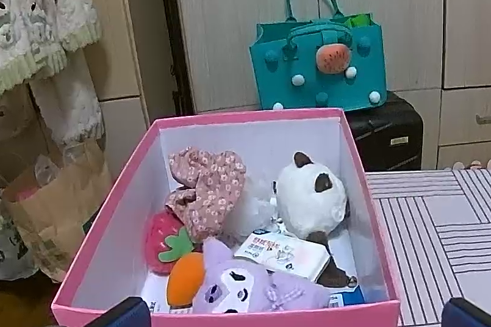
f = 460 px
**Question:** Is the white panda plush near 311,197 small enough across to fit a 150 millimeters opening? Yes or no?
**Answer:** yes

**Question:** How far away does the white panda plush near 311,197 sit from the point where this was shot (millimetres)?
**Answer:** 416

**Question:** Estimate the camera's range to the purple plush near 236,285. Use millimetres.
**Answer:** 317

